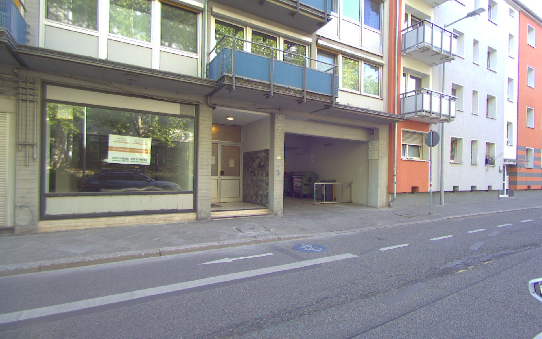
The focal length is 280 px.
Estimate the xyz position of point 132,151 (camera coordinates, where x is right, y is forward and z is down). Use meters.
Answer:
(-3.74, 7.42, -0.51)

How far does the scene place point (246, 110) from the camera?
9.21m

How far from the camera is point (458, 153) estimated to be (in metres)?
15.3

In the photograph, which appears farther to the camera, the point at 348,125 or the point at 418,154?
the point at 418,154

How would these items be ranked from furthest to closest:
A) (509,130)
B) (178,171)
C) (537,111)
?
(537,111) > (509,130) > (178,171)

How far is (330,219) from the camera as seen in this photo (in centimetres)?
903

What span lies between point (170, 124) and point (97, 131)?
7.77m

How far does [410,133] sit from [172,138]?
11034 mm

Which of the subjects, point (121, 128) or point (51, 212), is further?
point (121, 128)

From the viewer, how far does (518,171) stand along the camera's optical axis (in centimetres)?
1907

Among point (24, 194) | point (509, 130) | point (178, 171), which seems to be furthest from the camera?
point (509, 130)

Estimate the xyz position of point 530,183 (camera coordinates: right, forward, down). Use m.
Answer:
(18.71, 20.18, 0.81)

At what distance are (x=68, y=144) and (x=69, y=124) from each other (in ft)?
2.58

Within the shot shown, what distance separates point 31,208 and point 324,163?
12.3 metres

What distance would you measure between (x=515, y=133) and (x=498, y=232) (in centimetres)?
1565

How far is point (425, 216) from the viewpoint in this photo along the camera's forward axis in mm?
10179

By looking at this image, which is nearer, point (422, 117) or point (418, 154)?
point (422, 117)

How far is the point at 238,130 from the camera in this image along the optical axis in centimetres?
1153

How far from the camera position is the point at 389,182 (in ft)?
40.2

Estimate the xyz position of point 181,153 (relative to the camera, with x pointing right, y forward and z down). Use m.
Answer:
(-3.12, 9.44, -0.60)

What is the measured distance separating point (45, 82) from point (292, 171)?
464 inches

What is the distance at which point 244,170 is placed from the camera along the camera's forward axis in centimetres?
1123

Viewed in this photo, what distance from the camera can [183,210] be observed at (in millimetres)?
8080
